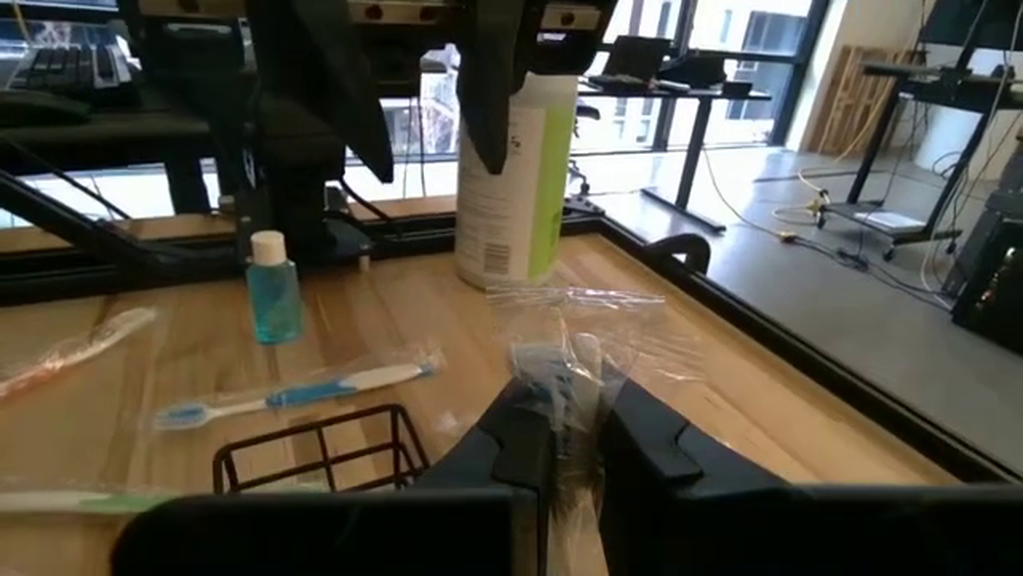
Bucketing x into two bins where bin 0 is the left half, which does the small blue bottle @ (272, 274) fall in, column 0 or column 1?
Column 0.
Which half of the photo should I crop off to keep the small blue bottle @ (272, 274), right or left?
Right.
